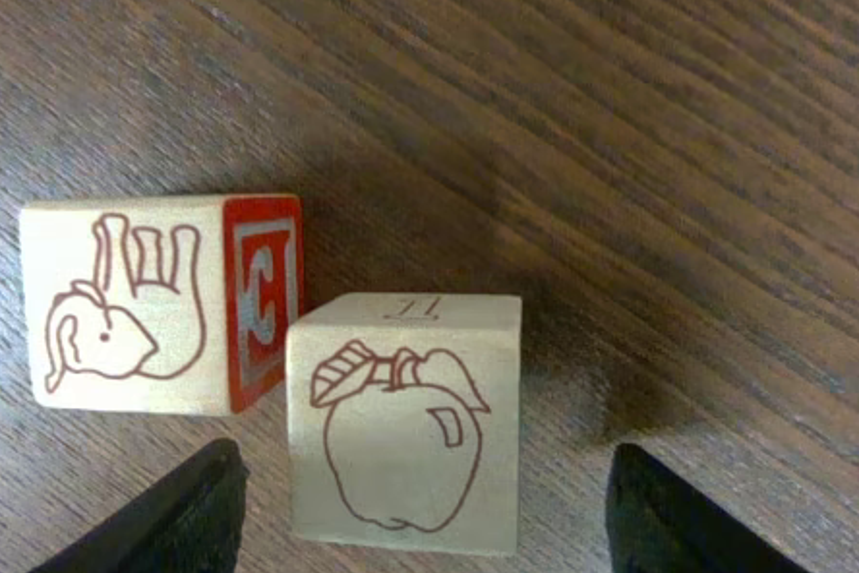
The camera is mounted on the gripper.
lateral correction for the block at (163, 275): Left.
